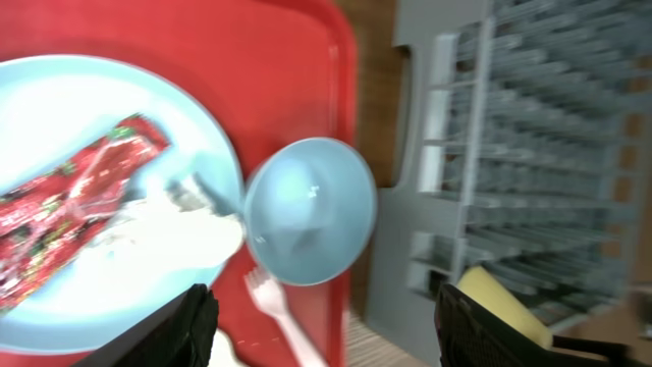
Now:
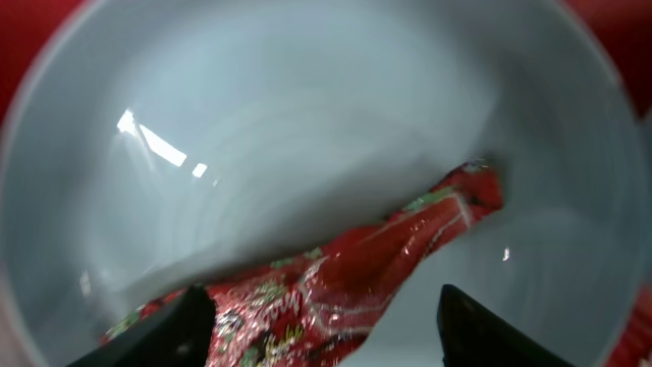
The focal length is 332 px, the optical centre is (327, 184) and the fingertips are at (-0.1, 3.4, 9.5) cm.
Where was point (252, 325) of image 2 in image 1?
[40, 229]
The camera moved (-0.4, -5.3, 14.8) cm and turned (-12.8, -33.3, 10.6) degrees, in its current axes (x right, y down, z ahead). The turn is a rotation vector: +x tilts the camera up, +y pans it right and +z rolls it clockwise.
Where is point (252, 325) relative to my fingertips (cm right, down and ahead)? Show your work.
In image 1: (40, 229)
Lens distortion: small
Without the rotation = (40, 229) rotated by (12.8, 33.3, -10.6) degrees = (288, 175)
Shift in y = 175 - 325 = -150 px
Pixels from centre = 175 - 184 = -9 px
Depth = (focal length * move down - pixels from centre * move ahead) / shift = (332 * (-5.3) - (-9) * 14.8) / (-150) = (-1759.6 - (-133.2)) / (-150) = -1626.4 / (-150) = 10.8 cm
Right of the camera = (x - centre x) * depth / focal length = (252 - 327) * 10.8 / 332 = -2.4 cm
Down from the camera = (y - centre y) * depth / focal length = (325 - 184) * 10.8 / 332 = 4.6 cm
Offset = (right, down, depth) - fingertips = (-2.4, 4.6, 10.8) - (-0.1, 3.4, 9.5) = (-2.3, 1.2, 1.3) cm
Between the fingers? maybe
